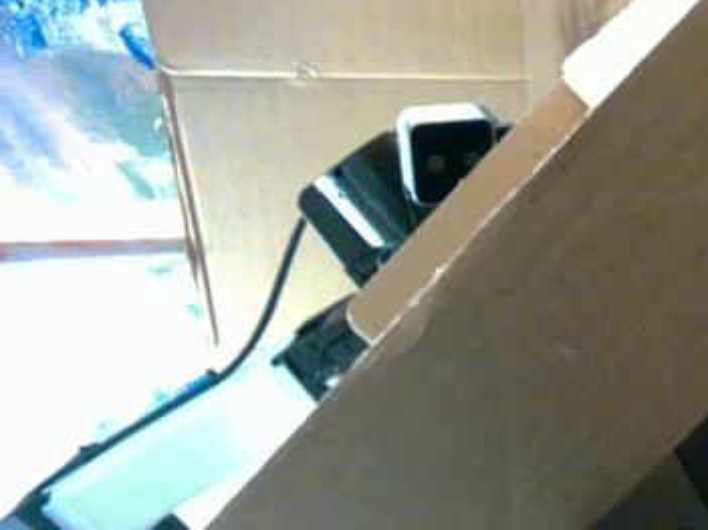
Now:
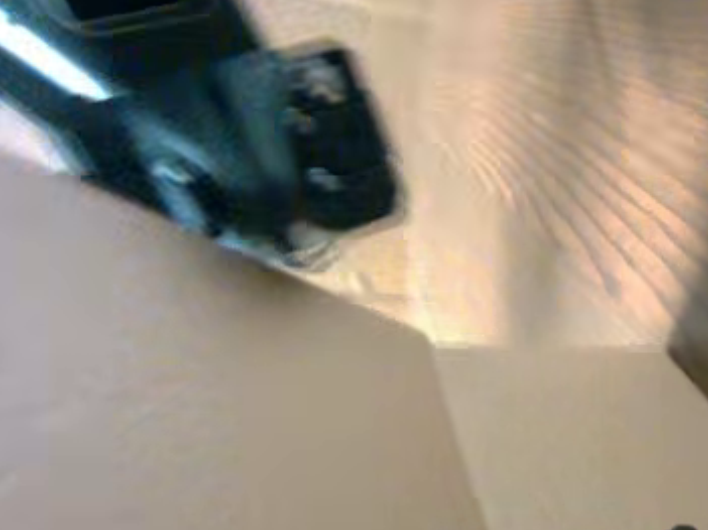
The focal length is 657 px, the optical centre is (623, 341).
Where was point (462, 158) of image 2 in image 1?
hidden
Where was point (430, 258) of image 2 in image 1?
hidden
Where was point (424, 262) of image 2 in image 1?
hidden
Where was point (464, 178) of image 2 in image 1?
hidden
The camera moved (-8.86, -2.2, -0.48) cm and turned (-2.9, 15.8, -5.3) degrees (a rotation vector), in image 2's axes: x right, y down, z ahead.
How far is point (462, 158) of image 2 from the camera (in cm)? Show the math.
Match in image 1: hidden, so can't triangulate
Depth ≈ 61.9 cm
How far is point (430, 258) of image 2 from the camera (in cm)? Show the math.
Match in image 1: hidden, so can't triangulate
Depth ≈ 77.1 cm
